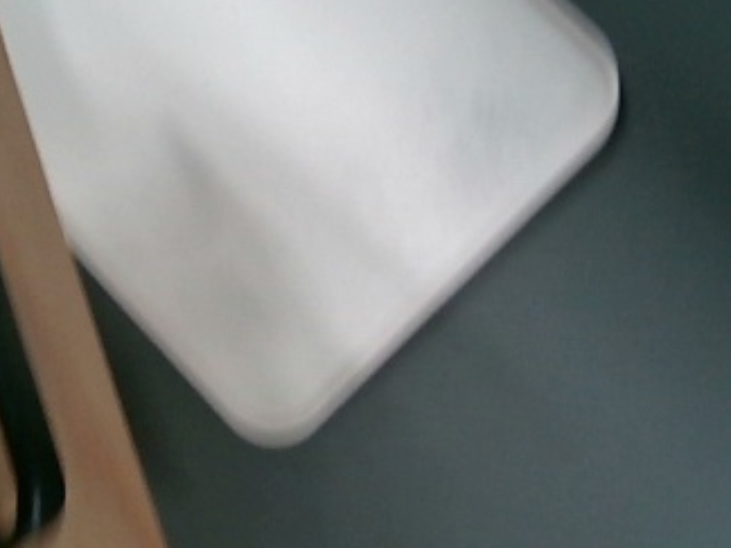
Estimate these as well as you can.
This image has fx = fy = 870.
What's the distance from my viewpoint to point column 165, row 111, in mm? Leave out the unit. 483
Range to point column 574, row 422, in mm? Leave out the unit. 439
How far does point column 373, row 136 lie from the point of view of this shot, in mm? Leave out the unit. 456
